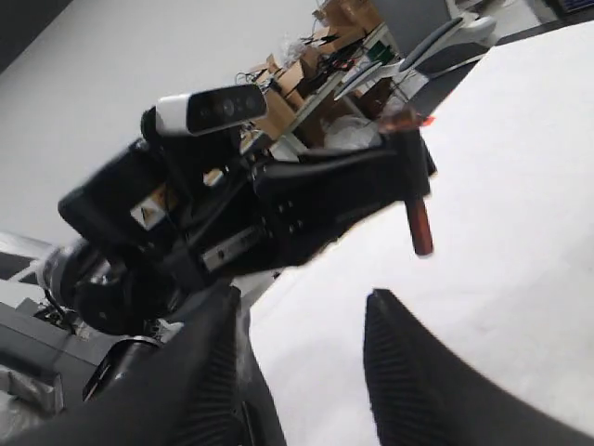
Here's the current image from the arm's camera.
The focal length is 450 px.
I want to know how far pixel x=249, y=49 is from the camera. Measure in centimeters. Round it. 340 centimeters
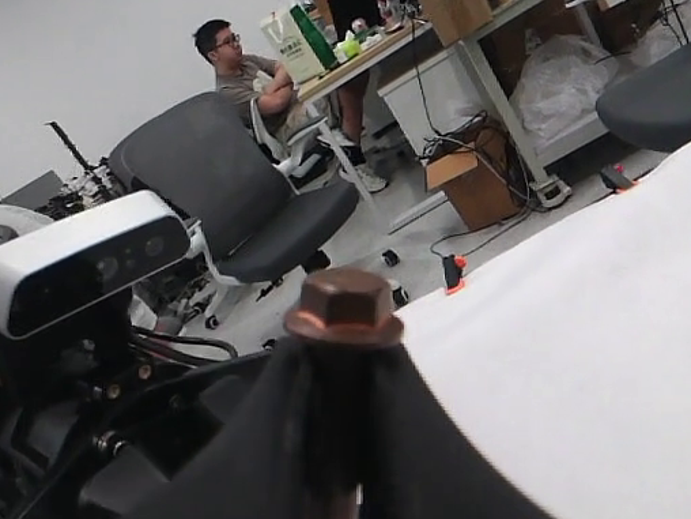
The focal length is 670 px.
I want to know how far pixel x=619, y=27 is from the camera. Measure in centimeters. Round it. 216 centimeters
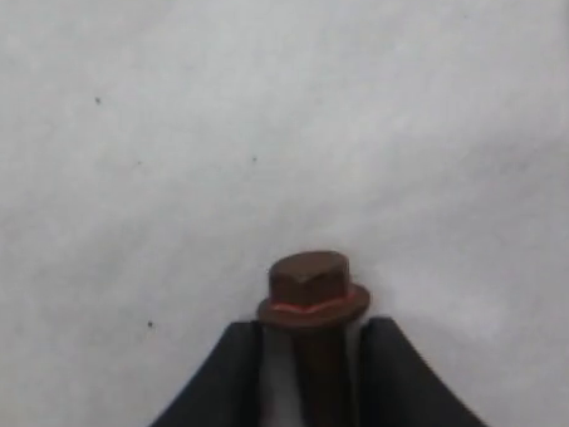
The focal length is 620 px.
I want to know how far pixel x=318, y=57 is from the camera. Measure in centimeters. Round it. 11 centimeters
